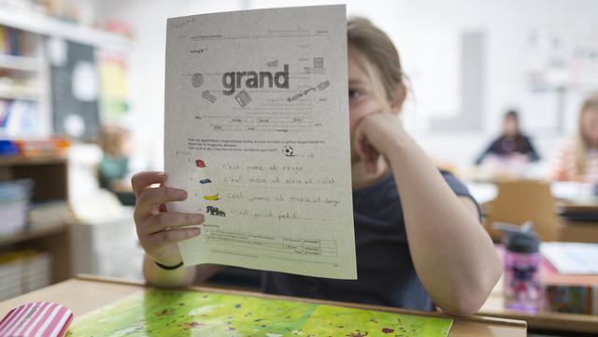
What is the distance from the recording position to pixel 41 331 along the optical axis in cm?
63

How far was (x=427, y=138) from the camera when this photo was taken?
5.89 m

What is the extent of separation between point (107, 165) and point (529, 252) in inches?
165

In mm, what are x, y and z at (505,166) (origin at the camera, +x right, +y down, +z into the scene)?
(1747, -20, 4230)

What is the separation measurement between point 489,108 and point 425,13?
1.31 metres

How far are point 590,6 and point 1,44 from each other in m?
5.95

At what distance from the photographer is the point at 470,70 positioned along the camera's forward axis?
5.71 metres

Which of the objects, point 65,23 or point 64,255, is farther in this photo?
point 65,23

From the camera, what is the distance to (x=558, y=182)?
12.2 ft

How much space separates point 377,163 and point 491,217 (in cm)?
215

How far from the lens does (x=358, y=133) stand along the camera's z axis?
0.97m

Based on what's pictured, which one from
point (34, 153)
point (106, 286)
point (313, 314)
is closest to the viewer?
point (313, 314)

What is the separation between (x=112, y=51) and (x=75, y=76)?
29.4 inches

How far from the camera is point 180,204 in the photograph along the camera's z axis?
0.74 metres

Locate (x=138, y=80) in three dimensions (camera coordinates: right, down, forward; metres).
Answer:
(-2.08, -1.14, 6.51)

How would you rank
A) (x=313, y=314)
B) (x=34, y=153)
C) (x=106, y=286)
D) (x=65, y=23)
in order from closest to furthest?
1. (x=313, y=314)
2. (x=106, y=286)
3. (x=34, y=153)
4. (x=65, y=23)

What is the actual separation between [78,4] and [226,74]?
587cm

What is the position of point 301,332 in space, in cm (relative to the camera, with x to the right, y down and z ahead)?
(0, 22, 68)

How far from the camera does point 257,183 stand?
2.28ft

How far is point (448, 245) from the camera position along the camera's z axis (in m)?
0.79

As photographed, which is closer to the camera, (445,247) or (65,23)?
(445,247)

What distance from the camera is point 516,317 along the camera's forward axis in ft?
3.80
